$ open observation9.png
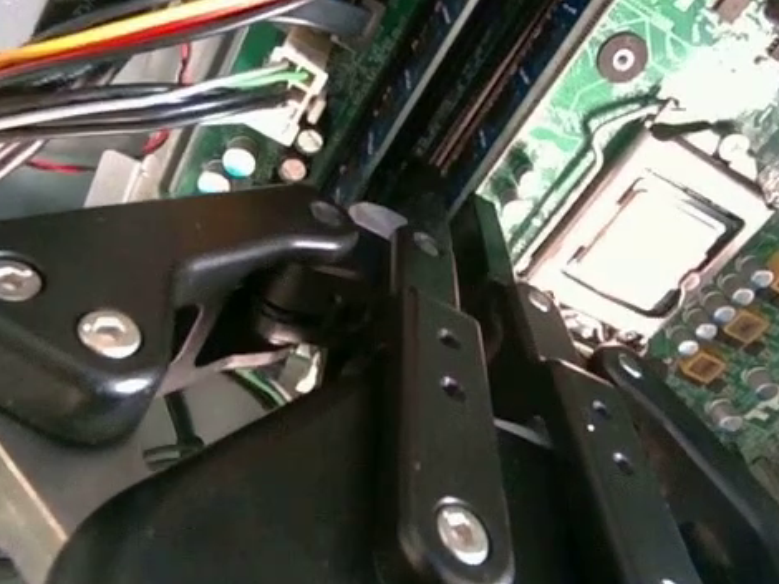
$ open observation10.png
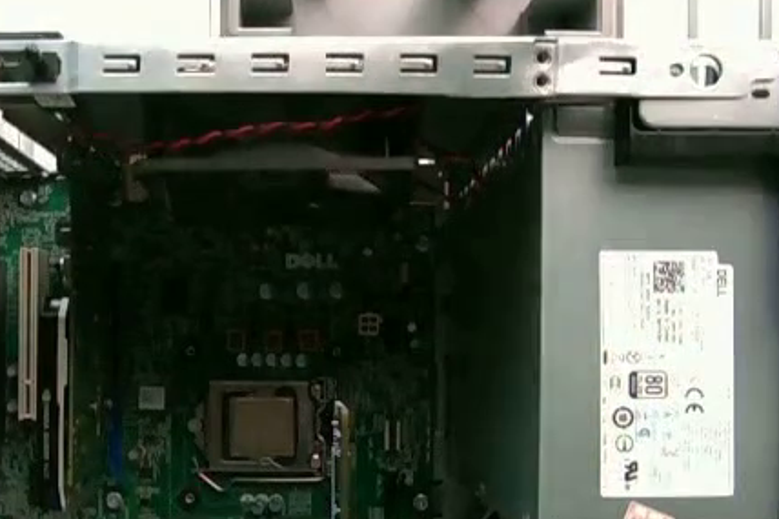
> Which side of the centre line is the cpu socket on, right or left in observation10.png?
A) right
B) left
B
